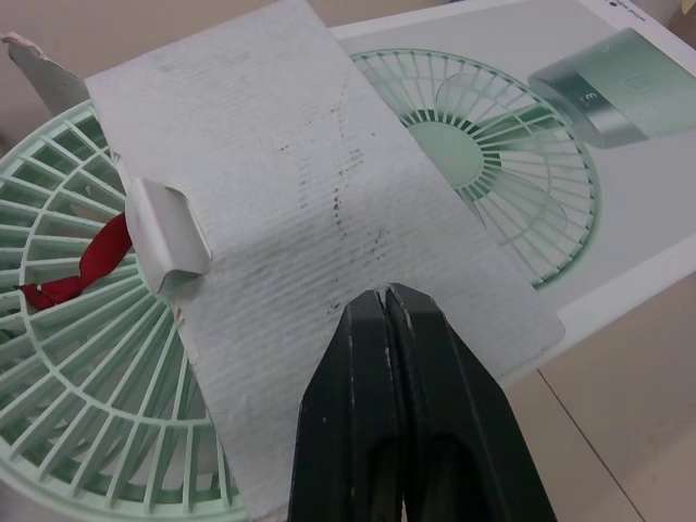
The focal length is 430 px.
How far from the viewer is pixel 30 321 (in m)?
0.11

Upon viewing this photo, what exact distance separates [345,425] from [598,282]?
97 mm

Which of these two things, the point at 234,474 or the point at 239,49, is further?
the point at 239,49

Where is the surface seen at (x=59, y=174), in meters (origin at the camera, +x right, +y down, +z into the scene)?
(-0.086, -0.026, 0.126)

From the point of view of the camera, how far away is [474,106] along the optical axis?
0.15 metres

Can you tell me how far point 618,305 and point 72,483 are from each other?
14.4 centimetres

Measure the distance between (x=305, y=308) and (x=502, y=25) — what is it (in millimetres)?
159

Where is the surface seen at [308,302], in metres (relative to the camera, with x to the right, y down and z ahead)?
(-0.010, 0.010, 0.105)

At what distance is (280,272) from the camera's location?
108 millimetres

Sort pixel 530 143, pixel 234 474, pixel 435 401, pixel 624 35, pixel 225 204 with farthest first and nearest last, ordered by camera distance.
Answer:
pixel 624 35, pixel 530 143, pixel 225 204, pixel 234 474, pixel 435 401

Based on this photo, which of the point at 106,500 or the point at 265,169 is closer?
the point at 106,500

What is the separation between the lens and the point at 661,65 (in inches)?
7.09

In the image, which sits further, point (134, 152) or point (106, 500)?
point (134, 152)

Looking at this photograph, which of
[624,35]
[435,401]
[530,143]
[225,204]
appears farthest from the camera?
[624,35]

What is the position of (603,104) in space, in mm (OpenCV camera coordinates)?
(98, -61, 163)

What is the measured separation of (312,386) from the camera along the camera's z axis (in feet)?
0.23

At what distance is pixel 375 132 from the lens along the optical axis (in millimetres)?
130

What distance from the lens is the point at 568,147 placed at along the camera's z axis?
0.489 feet

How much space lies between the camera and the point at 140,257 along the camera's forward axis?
0.11 meters

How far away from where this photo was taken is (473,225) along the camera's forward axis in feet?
0.39

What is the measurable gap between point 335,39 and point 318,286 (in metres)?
0.10

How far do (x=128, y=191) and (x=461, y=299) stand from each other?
0.298 ft

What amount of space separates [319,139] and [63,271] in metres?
0.08
